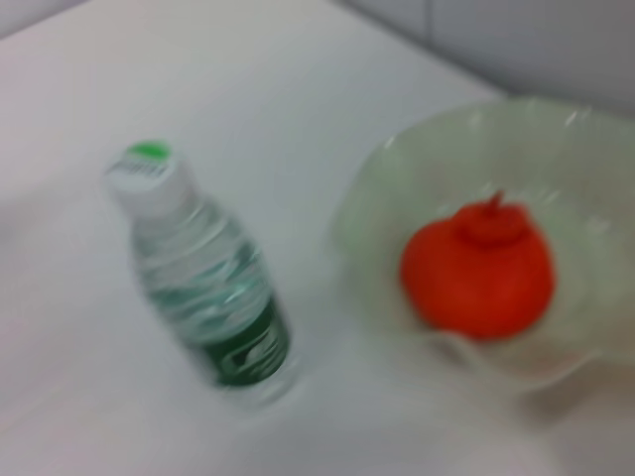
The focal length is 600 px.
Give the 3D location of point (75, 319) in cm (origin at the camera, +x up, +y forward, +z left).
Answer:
(-5.6, 42.3, 17.3)

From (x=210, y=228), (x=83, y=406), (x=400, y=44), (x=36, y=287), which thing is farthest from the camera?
(x=400, y=44)

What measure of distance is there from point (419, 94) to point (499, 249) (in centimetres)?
23.5

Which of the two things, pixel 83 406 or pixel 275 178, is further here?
pixel 275 178

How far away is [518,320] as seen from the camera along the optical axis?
1.097 ft

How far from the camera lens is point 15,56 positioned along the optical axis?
2.237 feet

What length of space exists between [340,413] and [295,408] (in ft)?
0.09

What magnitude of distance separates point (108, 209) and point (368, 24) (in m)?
0.32

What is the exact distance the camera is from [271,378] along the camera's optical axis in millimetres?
342

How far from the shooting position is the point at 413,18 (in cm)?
57.4

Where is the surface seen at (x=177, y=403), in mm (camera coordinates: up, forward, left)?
(-100, 368, 90)

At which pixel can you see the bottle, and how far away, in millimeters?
(203, 287), 276 millimeters

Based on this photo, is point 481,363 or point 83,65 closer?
point 481,363

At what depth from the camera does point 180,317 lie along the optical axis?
0.939 feet

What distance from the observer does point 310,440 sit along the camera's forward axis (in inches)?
13.39

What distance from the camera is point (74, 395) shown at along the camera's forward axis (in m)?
0.38

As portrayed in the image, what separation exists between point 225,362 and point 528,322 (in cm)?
16.9

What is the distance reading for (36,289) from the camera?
1.473 feet
